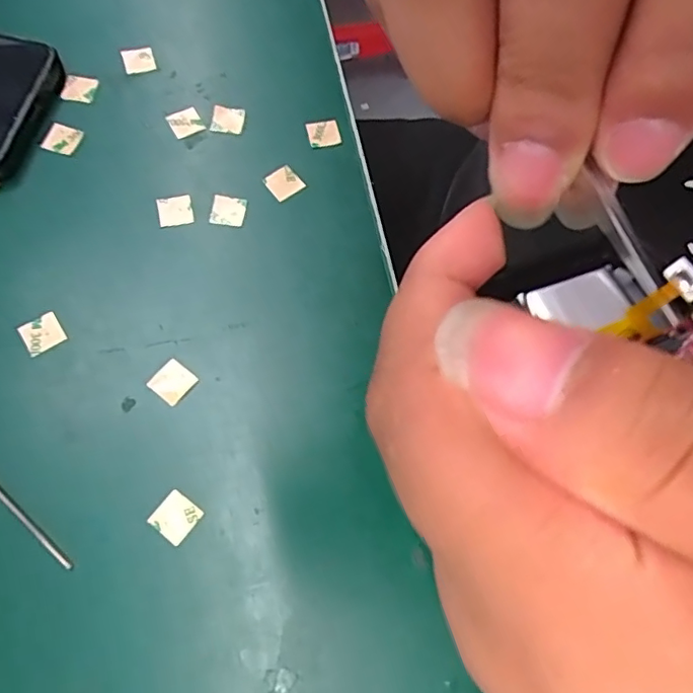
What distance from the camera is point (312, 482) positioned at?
23.0 cm

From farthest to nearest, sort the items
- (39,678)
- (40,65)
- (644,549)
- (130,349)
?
(40,65)
(130,349)
(39,678)
(644,549)

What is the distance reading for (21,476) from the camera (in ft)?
0.723

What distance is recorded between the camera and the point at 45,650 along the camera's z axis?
201 millimetres

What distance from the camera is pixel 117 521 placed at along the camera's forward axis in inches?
8.61

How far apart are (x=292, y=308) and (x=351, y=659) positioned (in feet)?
0.461

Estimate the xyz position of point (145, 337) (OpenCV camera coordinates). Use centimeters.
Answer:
(-8.6, -0.4, 24.7)

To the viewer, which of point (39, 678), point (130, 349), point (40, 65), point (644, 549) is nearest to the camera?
point (644, 549)

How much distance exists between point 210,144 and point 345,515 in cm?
18.7

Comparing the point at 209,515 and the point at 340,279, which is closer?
the point at 209,515

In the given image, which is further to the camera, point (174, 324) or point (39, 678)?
point (174, 324)

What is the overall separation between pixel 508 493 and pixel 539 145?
6.2cm

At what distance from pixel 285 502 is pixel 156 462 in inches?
2.09

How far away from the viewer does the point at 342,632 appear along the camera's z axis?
211 mm

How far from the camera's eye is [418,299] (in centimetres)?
9.6

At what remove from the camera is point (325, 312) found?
25.5 cm

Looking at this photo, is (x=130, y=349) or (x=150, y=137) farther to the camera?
(x=150, y=137)

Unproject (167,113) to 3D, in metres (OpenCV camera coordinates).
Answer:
(-0.089, -0.116, 0.287)

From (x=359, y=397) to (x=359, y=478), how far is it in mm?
33

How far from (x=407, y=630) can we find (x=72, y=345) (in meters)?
0.176

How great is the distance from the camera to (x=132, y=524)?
0.716 feet

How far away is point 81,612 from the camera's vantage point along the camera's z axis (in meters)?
0.206

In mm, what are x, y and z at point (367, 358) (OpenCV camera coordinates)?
(9, 5, 247)
